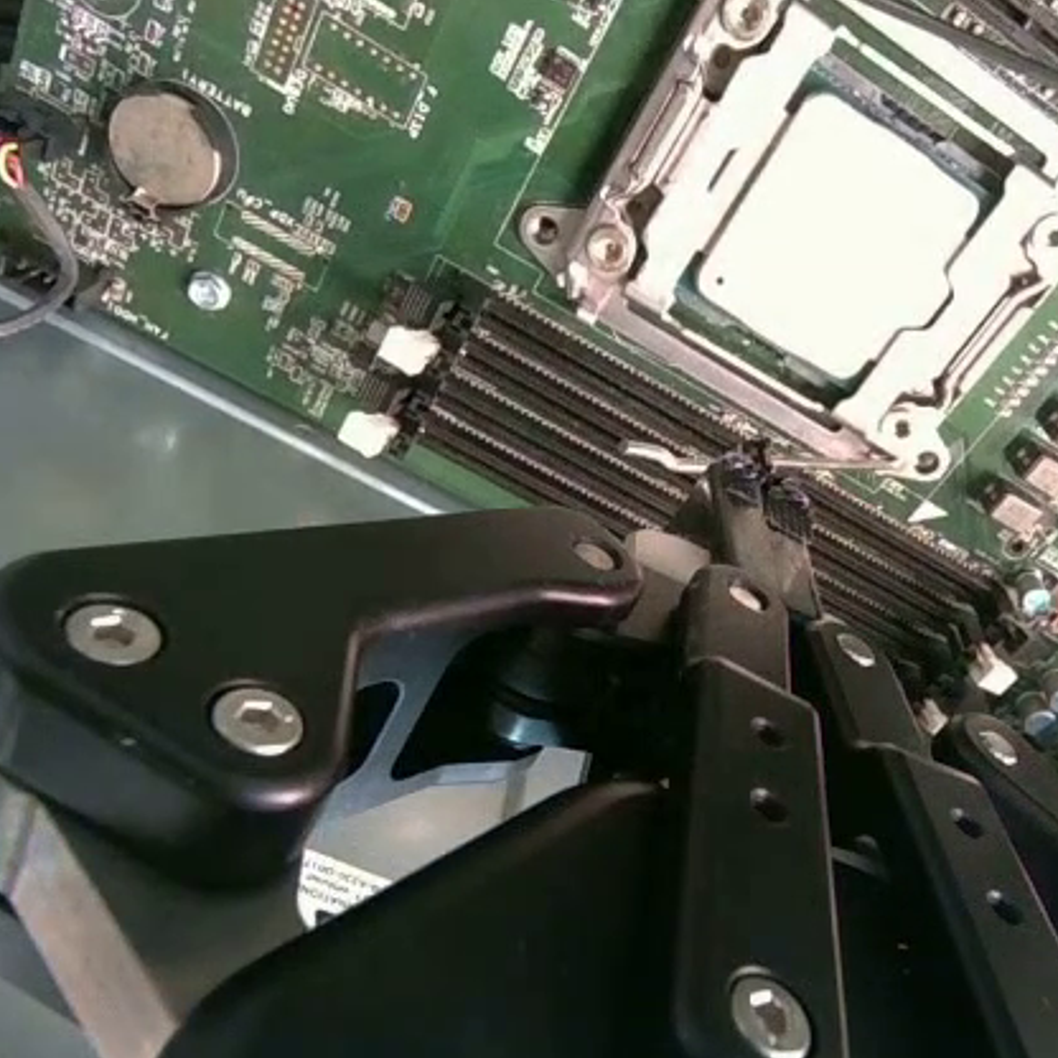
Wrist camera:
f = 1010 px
estimated width of the round coin battery @ (x=169, y=138): 2 cm
the cpu cover @ (x=647, y=222) distance from viewpoint: 19 cm
the round coin battery @ (x=169, y=138) camera range: 18 cm
